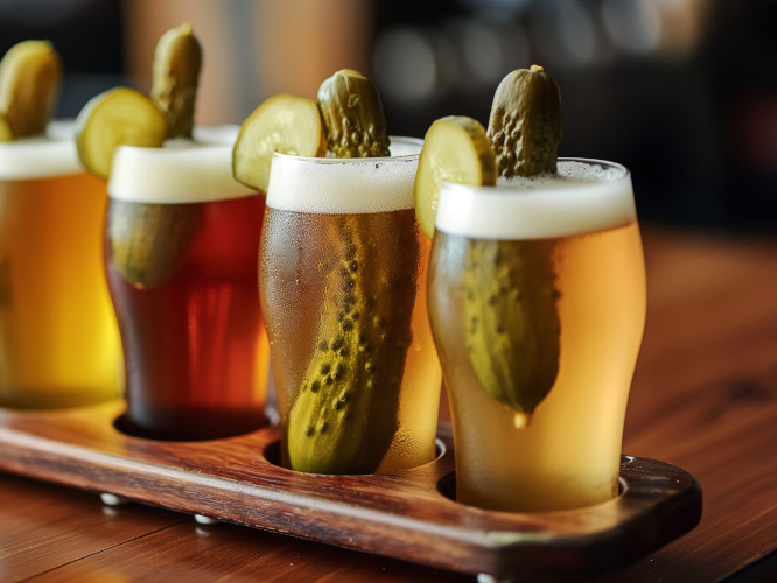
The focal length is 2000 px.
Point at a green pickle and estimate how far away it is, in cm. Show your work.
Pixel: (359, 315)
Edge pixels: (345, 472), (366, 81)
Span in the image = √((366 − 345)² + (472 − 81)²) = 392 px
Real span ≈ 12.3 cm
Distance = focal length × real span / span in the image = 2000 × 12.3 / 392 = 62.8 cm
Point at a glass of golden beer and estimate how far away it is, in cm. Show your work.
Pixel: (540, 334)
Edge pixels: (533, 508), (561, 159)
Span in the image = √((561 − 533)² + (508 − 159)²) = 350 px
Real span ≈ 10.1 cm
Distance = focal length × real span / span in the image = 2000 × 10.1 / 350 = 57.7 cm
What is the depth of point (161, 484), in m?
0.646
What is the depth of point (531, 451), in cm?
58.5
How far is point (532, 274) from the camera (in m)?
0.568
